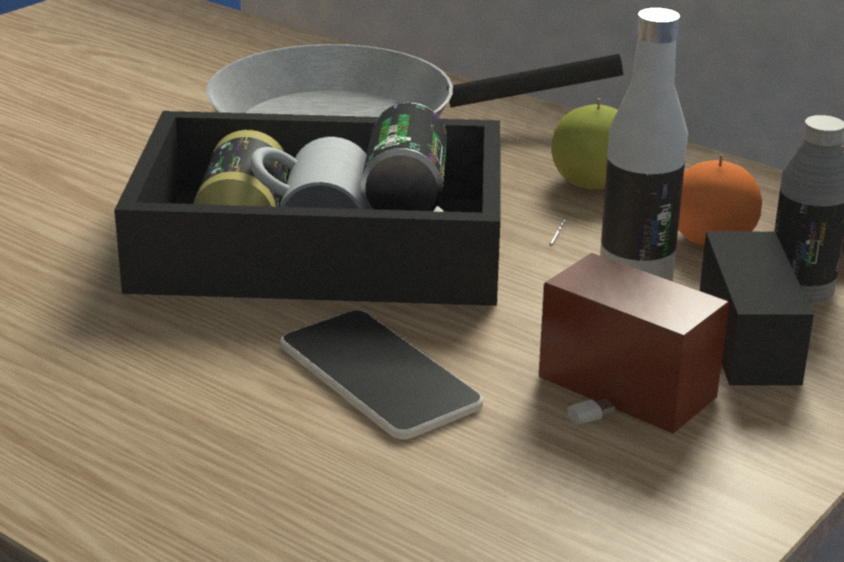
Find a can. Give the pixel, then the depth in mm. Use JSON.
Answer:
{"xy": [405, 160], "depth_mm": 1242}

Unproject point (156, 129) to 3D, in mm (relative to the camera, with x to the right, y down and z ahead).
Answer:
(-230, -131, 1351)

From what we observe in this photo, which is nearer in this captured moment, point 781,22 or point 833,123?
point 833,123

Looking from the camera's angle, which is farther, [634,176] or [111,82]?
[111,82]

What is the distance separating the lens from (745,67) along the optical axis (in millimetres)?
1707

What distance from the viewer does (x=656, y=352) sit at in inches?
41.97

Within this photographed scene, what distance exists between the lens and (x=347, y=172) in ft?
4.199

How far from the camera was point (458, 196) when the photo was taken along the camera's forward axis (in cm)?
140.0

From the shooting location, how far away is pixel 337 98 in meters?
1.604

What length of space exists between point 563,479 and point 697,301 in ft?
0.528

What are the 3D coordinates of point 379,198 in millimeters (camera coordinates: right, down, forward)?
(-34, -66, 1257)

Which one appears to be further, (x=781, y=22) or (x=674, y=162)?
(x=781, y=22)

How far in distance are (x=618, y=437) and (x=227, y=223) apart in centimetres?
35.2

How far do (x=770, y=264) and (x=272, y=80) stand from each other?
627 millimetres

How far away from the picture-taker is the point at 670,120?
3.861 feet

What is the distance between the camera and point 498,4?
1.886m

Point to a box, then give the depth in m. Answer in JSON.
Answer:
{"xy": [632, 341], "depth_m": 1.076}

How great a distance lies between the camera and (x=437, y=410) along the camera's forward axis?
1.092 meters

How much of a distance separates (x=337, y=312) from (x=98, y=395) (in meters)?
0.206
